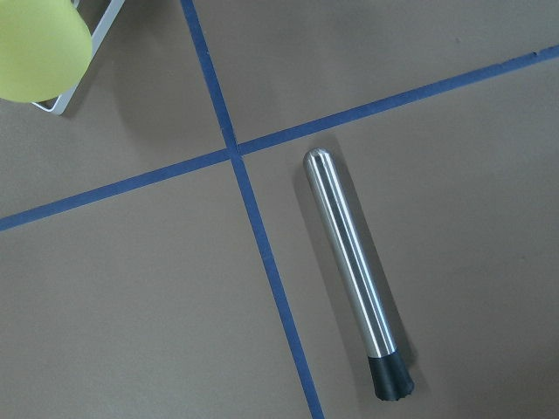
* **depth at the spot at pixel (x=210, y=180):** 0.34 meters.
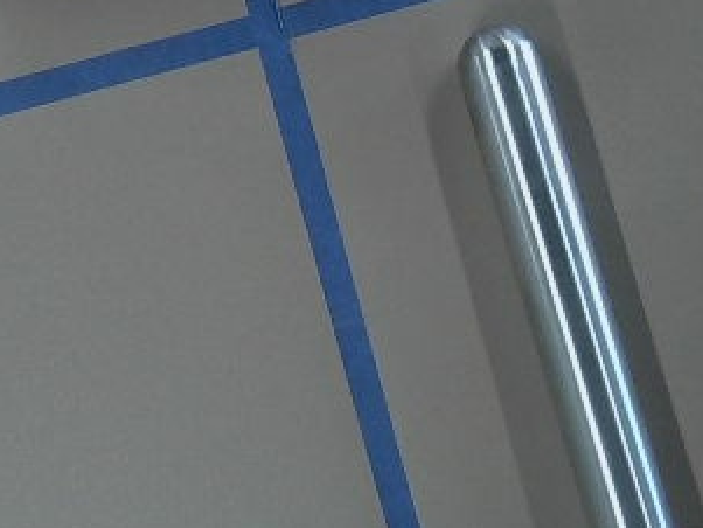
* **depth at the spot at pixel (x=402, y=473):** 0.34 meters.
